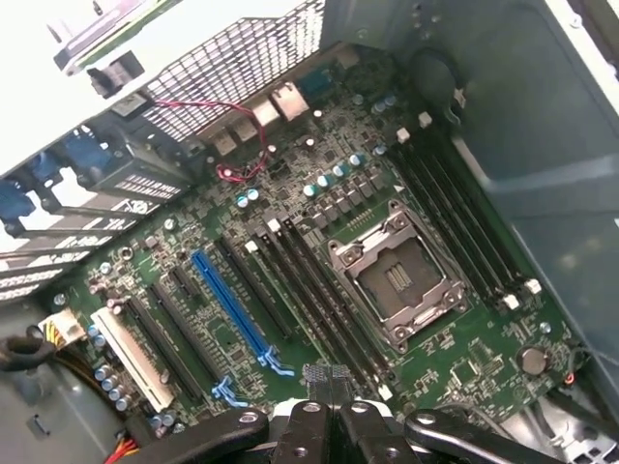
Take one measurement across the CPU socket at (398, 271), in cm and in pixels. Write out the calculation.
Physical size ~ 8.5 cm
Endpoints: (370, 230), (432, 320)
Size in the image = sqrt((432 - 370)**2 + (320 - 230)**2) = 109 px
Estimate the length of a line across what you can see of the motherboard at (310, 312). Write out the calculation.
Physical size ~ 30.0 cm
Endpoints: (167, 412), (483, 193)
Size in the image = sqrt((483 - 167)**2 + (412 - 193)**2) = 384 px
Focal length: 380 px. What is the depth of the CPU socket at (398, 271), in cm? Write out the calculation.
Depth = focal length * physical size / size in the image = 380 * 8.5 / 109 = 29.6 cm
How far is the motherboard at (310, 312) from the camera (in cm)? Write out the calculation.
Depth = focal length * physical size / size in the image = 380 * 30.0 / 384 = 29.7 cm
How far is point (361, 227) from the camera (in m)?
0.296
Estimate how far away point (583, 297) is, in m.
0.264
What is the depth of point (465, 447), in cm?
8.2
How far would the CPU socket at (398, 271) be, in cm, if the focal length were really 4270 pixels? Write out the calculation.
Depth = focal length * physical size / size in the image = 4270 * 8.5 / 109 = 333.0 cm
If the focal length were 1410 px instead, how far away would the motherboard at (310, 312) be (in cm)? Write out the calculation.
Depth = focal length * physical size / size in the image = 1410 * 30.0 / 384 = 110.2 cm
